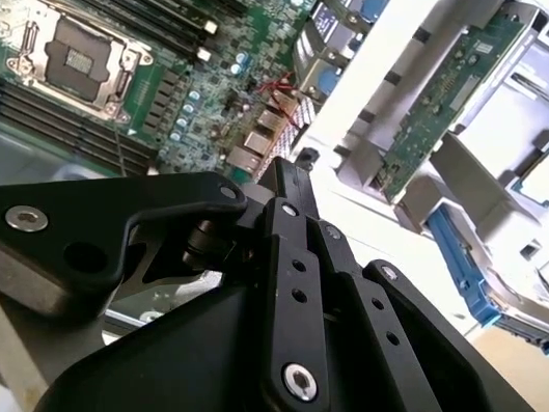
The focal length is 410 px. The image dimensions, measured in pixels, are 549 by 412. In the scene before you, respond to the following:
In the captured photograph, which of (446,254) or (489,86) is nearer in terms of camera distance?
(489,86)

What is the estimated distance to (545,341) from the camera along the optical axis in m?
0.305

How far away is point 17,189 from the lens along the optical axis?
0.074 metres

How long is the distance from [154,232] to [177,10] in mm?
258

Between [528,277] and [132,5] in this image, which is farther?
[528,277]

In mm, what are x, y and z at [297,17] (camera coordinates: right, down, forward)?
(17, -142, 303)

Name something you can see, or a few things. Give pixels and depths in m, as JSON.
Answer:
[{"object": "motherboard", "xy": [94, 51], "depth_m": 0.312}, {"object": "GPU", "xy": [446, 103], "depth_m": 0.303}]

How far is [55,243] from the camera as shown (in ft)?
0.224

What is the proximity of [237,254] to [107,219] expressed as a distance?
0.131ft

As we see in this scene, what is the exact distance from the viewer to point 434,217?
1.218 ft

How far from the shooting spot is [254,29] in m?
0.308

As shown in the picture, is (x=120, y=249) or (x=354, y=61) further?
(x=354, y=61)

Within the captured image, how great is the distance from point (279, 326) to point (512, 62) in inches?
11.05

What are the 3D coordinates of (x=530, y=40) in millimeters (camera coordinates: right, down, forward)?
(167, -108, 264)

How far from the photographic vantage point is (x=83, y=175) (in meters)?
0.369

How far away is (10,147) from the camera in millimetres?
341

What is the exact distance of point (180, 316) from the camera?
74 mm

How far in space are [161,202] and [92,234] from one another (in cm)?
2.0
